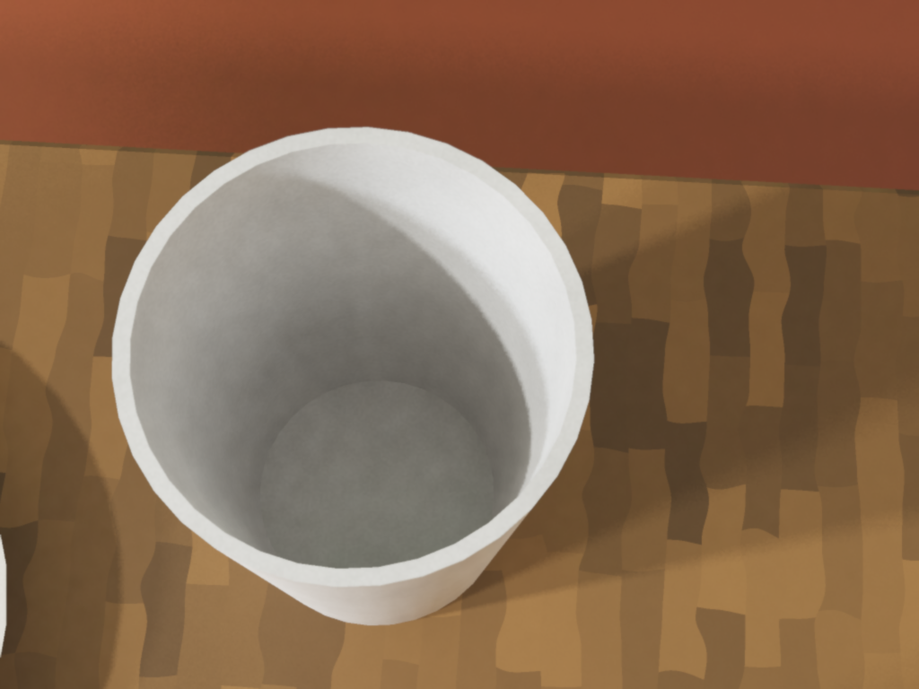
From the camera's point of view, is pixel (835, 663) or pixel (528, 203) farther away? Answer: pixel (835, 663)
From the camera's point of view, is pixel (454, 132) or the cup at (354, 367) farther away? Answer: pixel (454, 132)
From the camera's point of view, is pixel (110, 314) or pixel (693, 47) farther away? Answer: pixel (693, 47)
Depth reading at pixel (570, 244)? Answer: approximately 0.466 metres
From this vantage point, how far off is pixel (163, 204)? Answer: approximately 0.469 metres
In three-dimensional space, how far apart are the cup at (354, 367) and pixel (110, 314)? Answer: approximately 0.060 metres
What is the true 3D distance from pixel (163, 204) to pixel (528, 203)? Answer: approximately 0.143 metres
